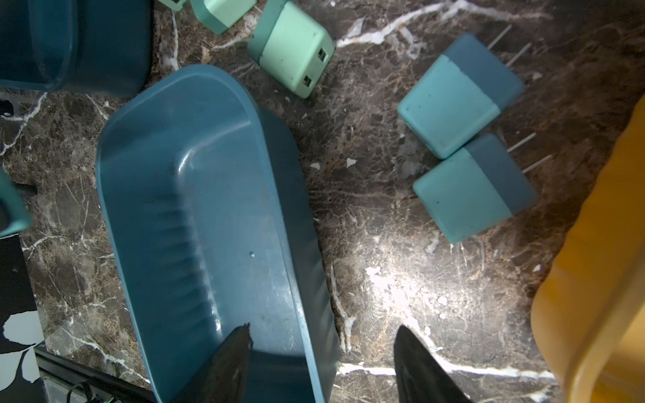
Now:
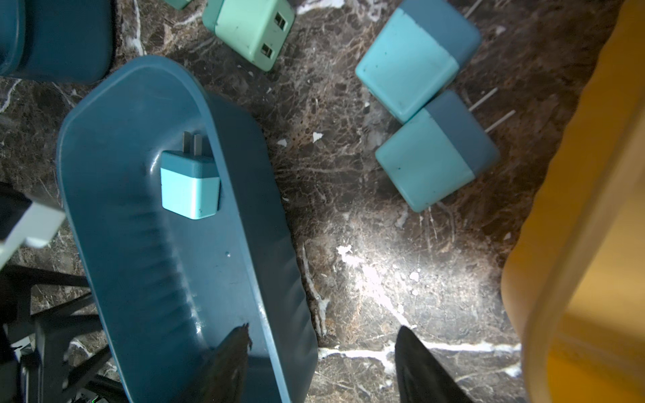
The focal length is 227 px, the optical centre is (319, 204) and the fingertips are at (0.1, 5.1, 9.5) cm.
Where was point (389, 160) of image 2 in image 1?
[428, 193]
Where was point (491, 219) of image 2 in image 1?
[521, 251]
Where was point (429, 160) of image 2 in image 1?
[468, 197]
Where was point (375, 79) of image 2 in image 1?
[417, 118]
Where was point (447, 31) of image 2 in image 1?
[491, 80]
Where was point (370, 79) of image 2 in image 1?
[413, 118]
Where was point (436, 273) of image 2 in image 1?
[465, 298]
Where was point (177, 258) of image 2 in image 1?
[200, 256]
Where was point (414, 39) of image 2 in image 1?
[458, 85]
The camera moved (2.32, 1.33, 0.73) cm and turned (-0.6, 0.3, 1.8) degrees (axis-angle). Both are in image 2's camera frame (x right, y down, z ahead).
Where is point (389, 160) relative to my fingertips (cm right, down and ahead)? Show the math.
In image 1: (428, 193)
Lens distortion: small
Without the rotation = (428, 193) rotated by (0.6, -0.3, -1.8) degrees = (426, 187)
Disparity in x = 426 - 389 = 37 px
Pixels from centre = 426 - 319 = 107 px
Depth = (focal length * move right - pixels from centre * move ahead) / disparity = (227 * 2.32 - 107 * 0.73) / 37 = (526.64 - 78.11) / 37 = 448.53 / 37 = 12.1 cm
Right of the camera: about 3.8 cm
Down from the camera: about -2.2 cm
From the fingertips = (right, down, depth) - fingertips = (3.8, -2.2, 12.1) - (0.1, 5.1, 9.5) = (3.7, -7.3, 2.6) cm
Between the fingers? no
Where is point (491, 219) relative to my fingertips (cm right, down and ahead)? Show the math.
In image 1: (521, 251)
Lens distortion: small
Without the rotation = (521, 251) rotated by (0.6, -0.3, -1.8) degrees = (520, 242)
Disparity in x = 520 - 491 = 29 px
Pixels from centre = 520 - 319 = 201 px
Depth = (focal length * move right - pixels from centre * move ahead) / disparity = (227 * 2.32 - 201 * 0.73) / 29 = (526.64 - 146.73) / 29 = 379.91 / 29 = 13.1 cm
Right of the camera = (x - centre x) * depth / focal length = (491 - 319) * 13.1 / 227 = 9.9 cm
Down from the camera = (y - centre y) * depth / focal length = (219 - 204) * 13.1 / 227 = 0.9 cm
From the fingertips = (right, down, depth) - fingertips = (9.9, 0.9, 13.1) - (0.1, 5.1, 9.5) = (9.8, -4.2, 3.6) cm
Between the fingers? no
